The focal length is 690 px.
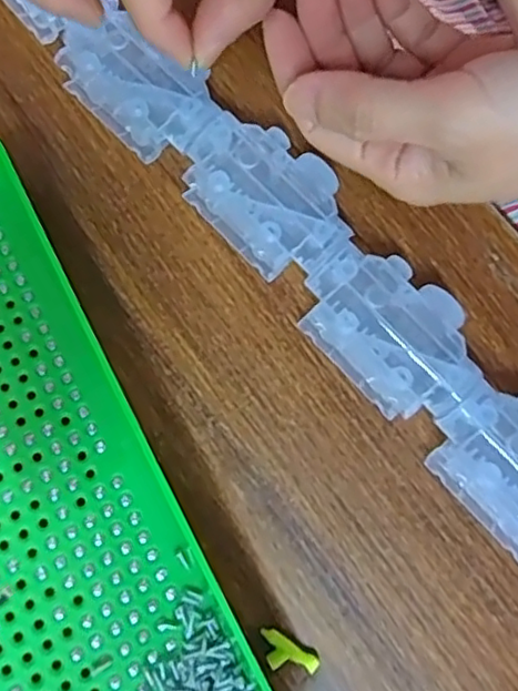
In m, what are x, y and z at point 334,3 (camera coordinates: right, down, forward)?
(0.026, -0.119, 0.225)

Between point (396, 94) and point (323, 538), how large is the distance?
0.164 m

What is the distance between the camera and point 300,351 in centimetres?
27.6

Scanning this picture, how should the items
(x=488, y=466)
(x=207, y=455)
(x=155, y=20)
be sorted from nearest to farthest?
(x=155, y=20) → (x=488, y=466) → (x=207, y=455)

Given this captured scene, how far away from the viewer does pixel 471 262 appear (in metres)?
0.278

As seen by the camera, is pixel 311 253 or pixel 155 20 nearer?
pixel 155 20

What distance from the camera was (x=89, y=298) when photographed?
0.901ft

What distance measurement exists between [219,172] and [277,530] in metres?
0.137

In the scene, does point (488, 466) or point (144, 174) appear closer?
point (488, 466)

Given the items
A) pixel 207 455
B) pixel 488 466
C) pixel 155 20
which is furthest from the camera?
pixel 207 455

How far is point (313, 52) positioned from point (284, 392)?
0.425 ft

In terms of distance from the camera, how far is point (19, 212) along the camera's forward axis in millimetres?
266

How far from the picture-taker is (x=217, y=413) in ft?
0.898

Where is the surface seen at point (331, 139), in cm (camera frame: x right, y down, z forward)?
(2.6, -7.5, 23.9)

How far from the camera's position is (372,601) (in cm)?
27.0

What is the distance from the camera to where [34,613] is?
24.5 centimetres

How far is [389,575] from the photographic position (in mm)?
270

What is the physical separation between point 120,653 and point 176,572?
0.030m

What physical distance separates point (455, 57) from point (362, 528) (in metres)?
0.178

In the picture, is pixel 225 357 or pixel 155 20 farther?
pixel 225 357

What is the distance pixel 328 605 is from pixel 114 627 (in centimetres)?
7.7

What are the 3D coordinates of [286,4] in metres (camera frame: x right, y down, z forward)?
(0.010, -0.121, 0.228)

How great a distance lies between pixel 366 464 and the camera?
0.274 meters
